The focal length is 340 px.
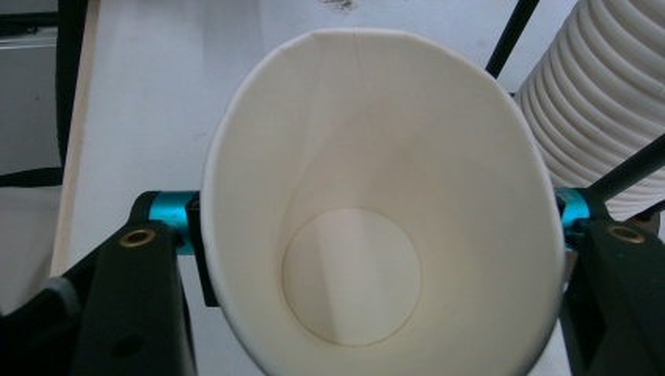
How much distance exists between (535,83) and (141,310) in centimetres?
15.0

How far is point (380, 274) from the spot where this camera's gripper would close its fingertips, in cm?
2.3

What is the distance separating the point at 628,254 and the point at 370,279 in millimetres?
68

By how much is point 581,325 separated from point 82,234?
0.611ft

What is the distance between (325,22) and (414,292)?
19.8 centimetres

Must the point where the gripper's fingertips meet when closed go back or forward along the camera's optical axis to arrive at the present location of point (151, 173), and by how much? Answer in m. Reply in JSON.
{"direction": "forward", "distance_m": 0.060}

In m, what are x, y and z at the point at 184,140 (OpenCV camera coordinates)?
(-0.079, -0.025, 0.183)

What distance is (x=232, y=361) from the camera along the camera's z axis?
5.20 inches

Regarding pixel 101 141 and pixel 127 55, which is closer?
pixel 101 141

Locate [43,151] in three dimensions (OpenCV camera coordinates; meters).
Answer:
(-0.787, -0.099, 0.920)

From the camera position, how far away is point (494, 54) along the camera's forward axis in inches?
5.44

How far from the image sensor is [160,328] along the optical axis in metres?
0.050

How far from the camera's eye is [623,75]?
0.098 metres

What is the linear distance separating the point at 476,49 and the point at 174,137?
19.8cm

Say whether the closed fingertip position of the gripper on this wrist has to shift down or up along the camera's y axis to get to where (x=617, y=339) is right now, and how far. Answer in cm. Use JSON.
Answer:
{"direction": "down", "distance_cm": 1.7}

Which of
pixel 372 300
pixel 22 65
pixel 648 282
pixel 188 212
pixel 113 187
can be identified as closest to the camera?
pixel 648 282

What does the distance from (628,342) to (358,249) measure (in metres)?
0.074

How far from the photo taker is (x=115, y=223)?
158 millimetres

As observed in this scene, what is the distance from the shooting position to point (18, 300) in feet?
0.850

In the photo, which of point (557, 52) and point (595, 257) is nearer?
point (595, 257)

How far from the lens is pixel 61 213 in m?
0.161

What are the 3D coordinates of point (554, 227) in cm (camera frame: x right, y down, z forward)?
(4.3, 0.8, 6.6)

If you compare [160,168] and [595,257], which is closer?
[595,257]

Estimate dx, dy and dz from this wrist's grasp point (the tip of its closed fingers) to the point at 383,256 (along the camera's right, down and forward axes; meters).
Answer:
(0.008, 0.016, 0.002)

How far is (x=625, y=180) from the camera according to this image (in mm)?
97

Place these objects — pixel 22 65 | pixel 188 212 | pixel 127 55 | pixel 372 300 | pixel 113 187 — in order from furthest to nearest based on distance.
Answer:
pixel 22 65 → pixel 127 55 → pixel 113 187 → pixel 372 300 → pixel 188 212

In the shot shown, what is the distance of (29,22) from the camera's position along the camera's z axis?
1.198 metres
